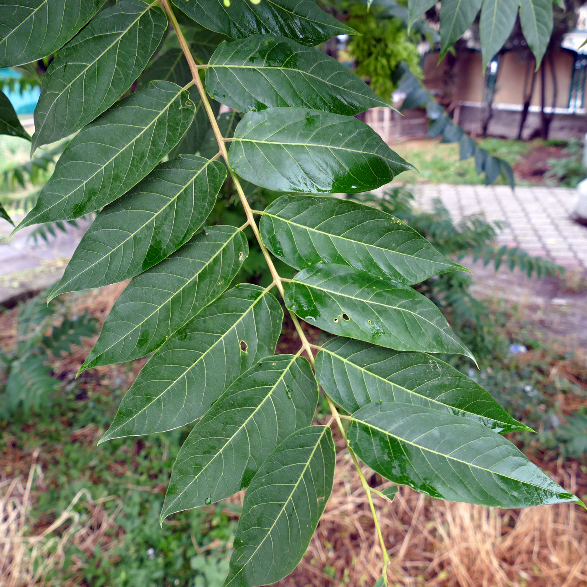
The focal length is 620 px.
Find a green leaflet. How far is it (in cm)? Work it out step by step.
Position in the image: (403, 383)
Edges: (315, 359), (529, 428)
Apparent size = sqrt((529 - 315)^2 + (428 - 359)^2) = 225 px
Physical size ≈ 10.3 cm
Distance = focal length * physical size / apparent size = 620 * 10.3 / 225 = 28.4 cm
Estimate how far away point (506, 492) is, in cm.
28.0
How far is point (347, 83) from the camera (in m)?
0.300
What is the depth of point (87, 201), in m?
0.291
